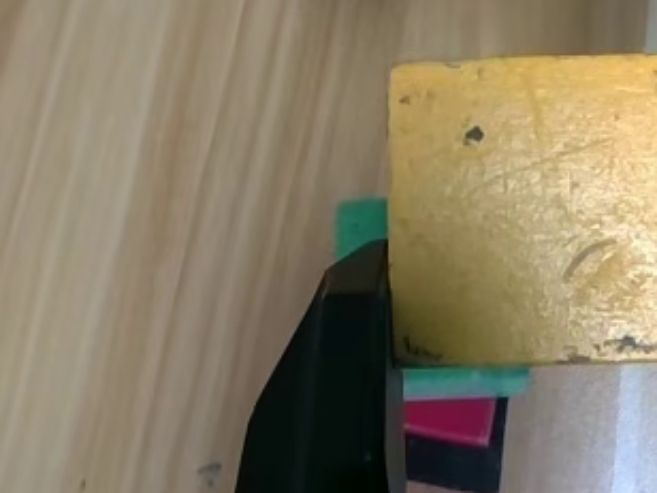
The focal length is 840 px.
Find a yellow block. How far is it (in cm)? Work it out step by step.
Position in the image: (551, 197)
Opposite edges: (548, 59), (555, 362)
Apparent size = √((555 − 548)² + (362 − 59)²) = 303 px
Actual size ≈ 3.7 cm
Distance = focal length × actual size ÷ apparent size = 840 × 3.7 ÷ 303 = 10.3 cm
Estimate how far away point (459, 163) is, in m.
0.101
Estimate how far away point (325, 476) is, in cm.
7.6
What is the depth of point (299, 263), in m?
0.263
